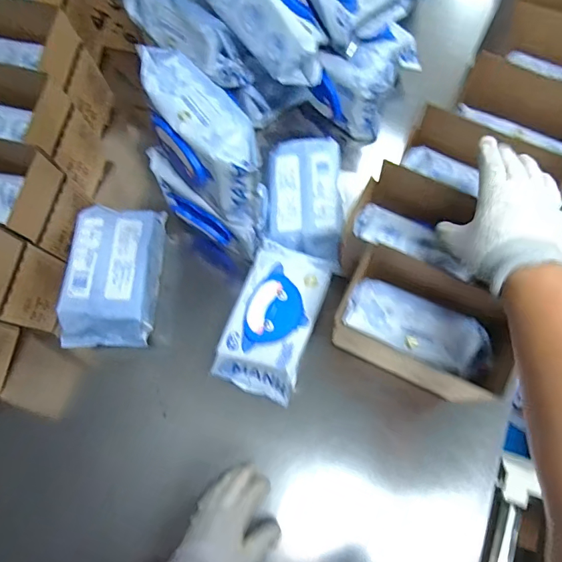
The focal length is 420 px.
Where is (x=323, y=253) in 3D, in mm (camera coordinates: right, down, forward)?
(63, -33, 598)

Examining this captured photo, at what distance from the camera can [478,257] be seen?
377 mm

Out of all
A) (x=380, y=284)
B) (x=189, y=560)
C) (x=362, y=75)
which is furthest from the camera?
(x=362, y=75)

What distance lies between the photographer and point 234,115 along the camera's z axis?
50.3 cm

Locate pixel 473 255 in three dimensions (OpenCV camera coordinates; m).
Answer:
(0.179, -0.020, 0.384)

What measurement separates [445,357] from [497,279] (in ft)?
0.505

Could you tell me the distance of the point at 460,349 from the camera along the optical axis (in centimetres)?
47.6

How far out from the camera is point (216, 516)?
446mm

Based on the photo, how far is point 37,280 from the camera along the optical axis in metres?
0.559

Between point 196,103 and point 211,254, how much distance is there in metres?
0.269

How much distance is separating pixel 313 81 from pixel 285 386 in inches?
16.49

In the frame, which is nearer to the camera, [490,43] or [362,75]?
[362,75]

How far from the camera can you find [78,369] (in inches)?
27.92

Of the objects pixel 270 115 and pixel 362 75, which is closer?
pixel 362 75

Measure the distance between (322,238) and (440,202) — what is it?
6.24 inches

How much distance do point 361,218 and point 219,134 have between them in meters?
0.201

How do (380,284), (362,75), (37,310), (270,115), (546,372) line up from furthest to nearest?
(270,115) → (362,75) → (37,310) → (380,284) → (546,372)

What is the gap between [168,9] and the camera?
24.81 inches

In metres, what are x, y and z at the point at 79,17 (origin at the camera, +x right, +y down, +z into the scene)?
(-0.304, -0.390, 0.720)

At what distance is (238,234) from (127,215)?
0.153 meters

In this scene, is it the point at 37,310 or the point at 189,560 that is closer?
the point at 189,560

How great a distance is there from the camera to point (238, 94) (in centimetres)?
68.3

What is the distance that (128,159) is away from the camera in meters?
0.811
